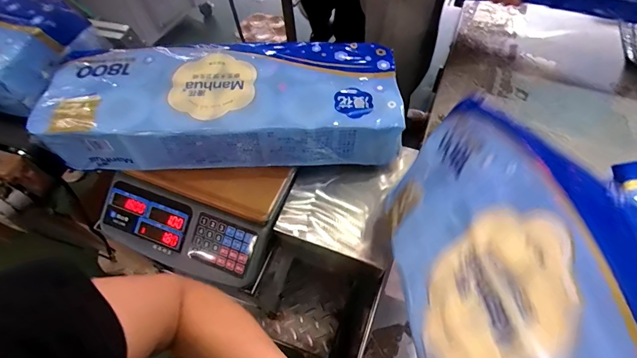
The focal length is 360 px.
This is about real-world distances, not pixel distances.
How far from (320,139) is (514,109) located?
483mm

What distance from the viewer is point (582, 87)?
81.9cm

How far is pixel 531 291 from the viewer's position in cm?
24.5

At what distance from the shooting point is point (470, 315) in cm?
28.5

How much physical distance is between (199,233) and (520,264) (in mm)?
495

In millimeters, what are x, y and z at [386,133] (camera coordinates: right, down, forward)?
(105, -71, 560)

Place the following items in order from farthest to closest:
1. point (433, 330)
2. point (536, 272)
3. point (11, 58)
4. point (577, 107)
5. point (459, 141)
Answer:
point (577, 107) > point (11, 58) > point (459, 141) > point (433, 330) > point (536, 272)

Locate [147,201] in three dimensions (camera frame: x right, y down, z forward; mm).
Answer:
(-298, 40, 629)

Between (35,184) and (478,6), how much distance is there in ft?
3.46

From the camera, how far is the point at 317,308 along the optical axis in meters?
0.87

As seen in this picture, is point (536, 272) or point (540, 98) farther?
point (540, 98)

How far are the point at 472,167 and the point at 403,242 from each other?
11.8cm

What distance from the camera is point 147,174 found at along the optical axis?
2.000 ft

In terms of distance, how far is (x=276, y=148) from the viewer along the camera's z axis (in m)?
0.58

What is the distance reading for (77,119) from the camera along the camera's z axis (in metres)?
0.54

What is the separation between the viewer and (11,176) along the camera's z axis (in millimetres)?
587

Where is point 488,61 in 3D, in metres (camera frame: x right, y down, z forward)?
(0.401, -0.279, 0.853)

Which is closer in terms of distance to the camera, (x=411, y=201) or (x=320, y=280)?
(x=411, y=201)

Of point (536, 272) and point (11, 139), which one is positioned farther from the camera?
point (11, 139)

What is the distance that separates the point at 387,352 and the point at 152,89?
0.54 meters

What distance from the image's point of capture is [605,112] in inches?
30.15

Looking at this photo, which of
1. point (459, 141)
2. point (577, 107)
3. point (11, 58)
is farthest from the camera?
point (577, 107)

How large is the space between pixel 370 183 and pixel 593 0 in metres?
0.63
